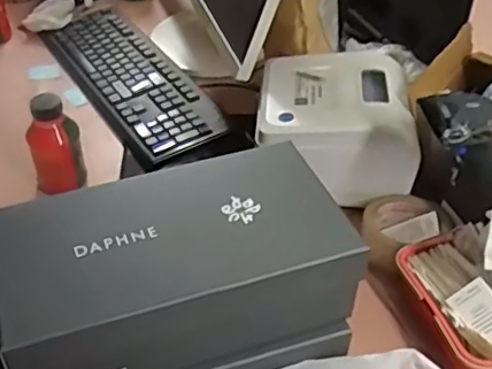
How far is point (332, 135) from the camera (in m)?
0.78
